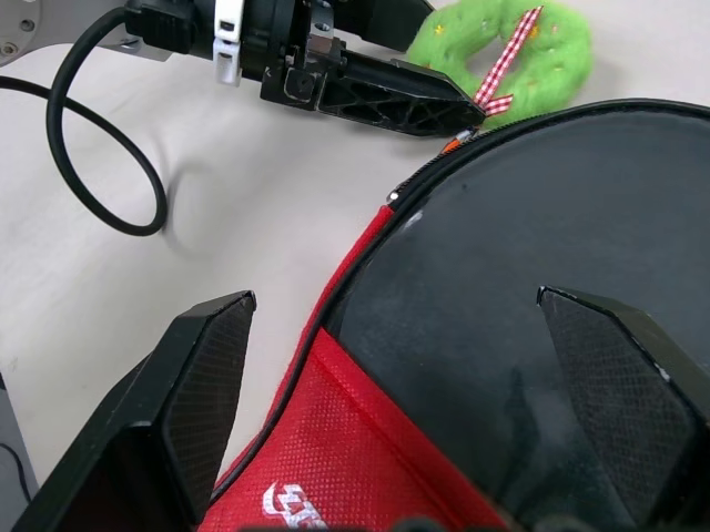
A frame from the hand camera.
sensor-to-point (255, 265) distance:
8 inches
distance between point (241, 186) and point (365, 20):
4 inches
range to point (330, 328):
6 inches
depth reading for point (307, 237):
8 inches
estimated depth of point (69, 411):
7 inches
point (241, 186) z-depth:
9 inches
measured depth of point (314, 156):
9 inches
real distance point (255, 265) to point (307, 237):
1 inch
